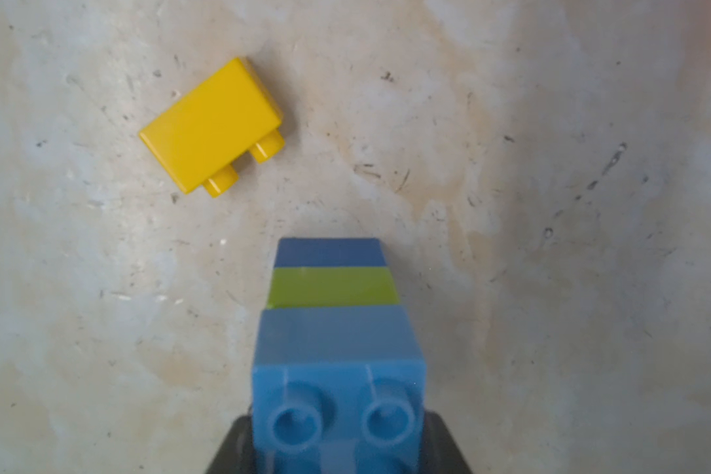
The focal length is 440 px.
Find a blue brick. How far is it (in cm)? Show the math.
Pixel: (338, 360)
Opposite edges: (253, 423), (421, 423)
Size in pixels = 421 − 253 = 168 px
Actual size ≈ 3.1 cm
Depth = focal length × actual size ÷ size in pixels = 440 × 3.1 ÷ 168 = 8.1 cm
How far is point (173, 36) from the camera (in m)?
0.120
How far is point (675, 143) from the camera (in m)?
0.134
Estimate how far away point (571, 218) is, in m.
0.138
